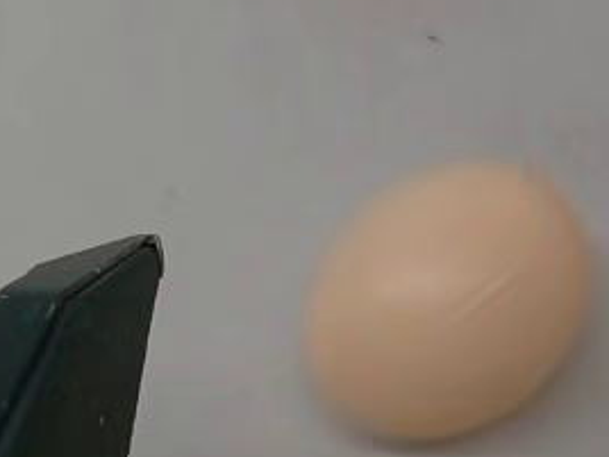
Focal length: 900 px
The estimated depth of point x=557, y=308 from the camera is 12.9 cm.
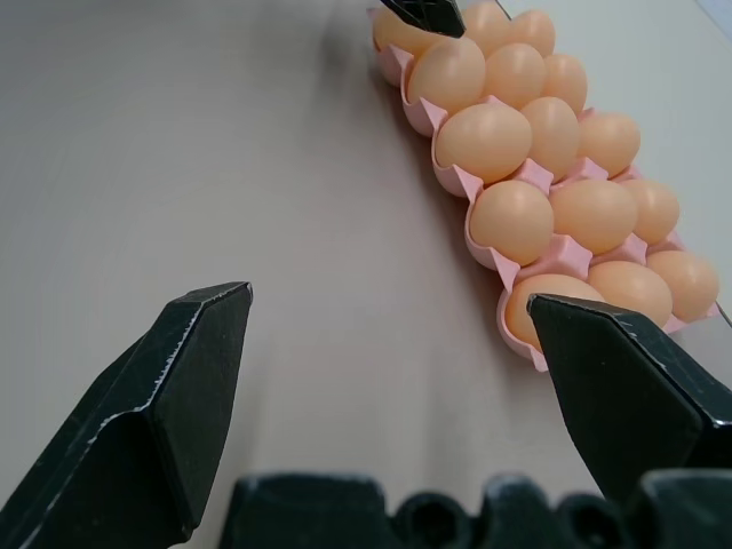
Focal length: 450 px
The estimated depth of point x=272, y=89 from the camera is 25.0 cm.
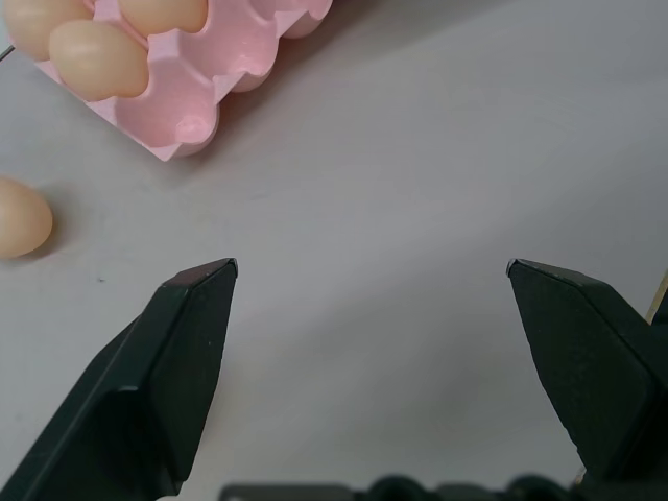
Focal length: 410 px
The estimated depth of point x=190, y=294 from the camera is 7.2 cm.
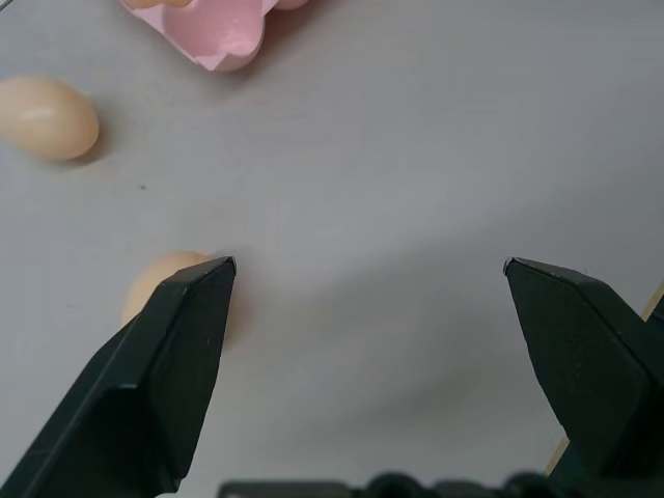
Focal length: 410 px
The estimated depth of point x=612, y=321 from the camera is 6.8 cm.
